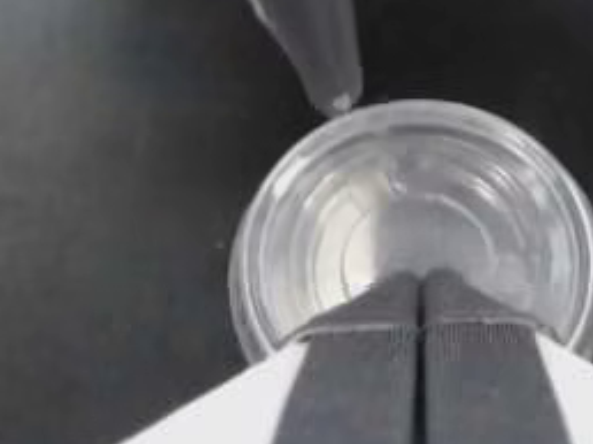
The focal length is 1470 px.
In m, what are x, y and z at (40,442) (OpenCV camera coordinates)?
(-0.035, 0.030, 0.205)

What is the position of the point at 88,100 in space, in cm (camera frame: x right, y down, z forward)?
(-3.1, -1.8, 22.5)

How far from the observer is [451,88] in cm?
22.0

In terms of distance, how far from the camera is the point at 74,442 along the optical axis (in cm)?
20.4

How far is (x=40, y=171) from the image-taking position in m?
0.221

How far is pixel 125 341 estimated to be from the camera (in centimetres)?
20.9

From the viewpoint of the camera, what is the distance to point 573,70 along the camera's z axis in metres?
0.219

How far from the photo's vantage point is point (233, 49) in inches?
8.91

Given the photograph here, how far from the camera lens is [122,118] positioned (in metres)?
0.223

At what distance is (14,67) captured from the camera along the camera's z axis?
0.229 meters
